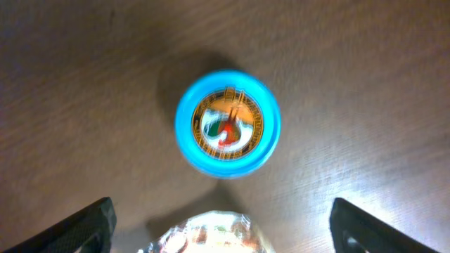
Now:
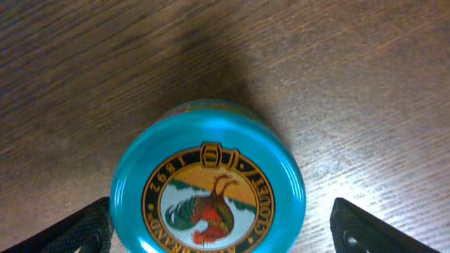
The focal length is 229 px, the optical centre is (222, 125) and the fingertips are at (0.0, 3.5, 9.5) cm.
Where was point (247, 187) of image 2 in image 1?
[248, 113]
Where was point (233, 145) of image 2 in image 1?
[241, 88]
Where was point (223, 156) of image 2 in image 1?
[236, 94]
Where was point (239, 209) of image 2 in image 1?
[244, 125]
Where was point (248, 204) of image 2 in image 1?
[249, 122]
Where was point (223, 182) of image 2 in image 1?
[235, 109]
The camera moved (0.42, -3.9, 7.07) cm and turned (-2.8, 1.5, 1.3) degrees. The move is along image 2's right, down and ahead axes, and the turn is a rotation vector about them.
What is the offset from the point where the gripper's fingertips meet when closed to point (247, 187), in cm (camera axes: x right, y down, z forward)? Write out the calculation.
In image 1: (248, 113)
Lens distortion: small
Corrected for the turn = (248, 113) rotated by (2.8, -1.5, -1.3) degrees = (242, 101)
Parallax in y = 101 − 187 = -86 px
Pixels from centre = 101 − 125 = -24 px
Depth = (focal length × move down − pixels from centre × move ahead) ÷ parallax = (229 × (-3.9) − (-24) × 7.07) ÷ (-86) = (-893.1 − (-169.68)) ÷ (-86) = -723.42 ÷ (-86) = 8.4 cm
Right of the camera = (x − centre x) × depth ÷ focal length = (247 − 222) × 8.4 ÷ 229 = 0.9 cm
Down from the camera = (y − centre y) × depth ÷ focal length = (187 − 125) × 8.4 ÷ 229 = 2.3 cm
Offset = (right, down, depth) − fingertips = (0.9, 2.3, 8.4) − (0.0, 3.5, 9.5) = (0.9, -1.2, -1.1) cm
Would closing now pinch that exact spot? maybe
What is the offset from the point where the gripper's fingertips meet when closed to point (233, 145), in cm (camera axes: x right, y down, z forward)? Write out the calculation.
In image 1: (241, 88)
Lens distortion: small
Corrected for the turn = (241, 88) rotated by (2.8, -1.5, -1.3) degrees = (234, 76)
Parallax in y = 76 − 145 = -69 px
Pixels from centre = 76 − 125 = -49 px
Depth = (focal length × move down − pixels from centre × move ahead) ÷ parallax = (229 × (-3.9) − (-49) × 7.07) ÷ (-69) = (-893.1 − (-346.43)) ÷ (-69) = -546.67 ÷ (-69) = 7.9 cm
Right of the camera = (x − centre x) × depth ÷ focal length = (233 − 222) × 7.9 ÷ 229 = 0.4 cm
Down from the camera = (y − centre y) × depth ÷ focal length = (145 − 125) × 7.9 ÷ 229 = 0.7 cm
Offset = (right, down, depth) − fingertips = (0.4, 0.7, 7.9) − (0.0, 3.5, 9.5) = (0.4, -2.8, -1.6) cm
Would closing now pinch that exact spot? no
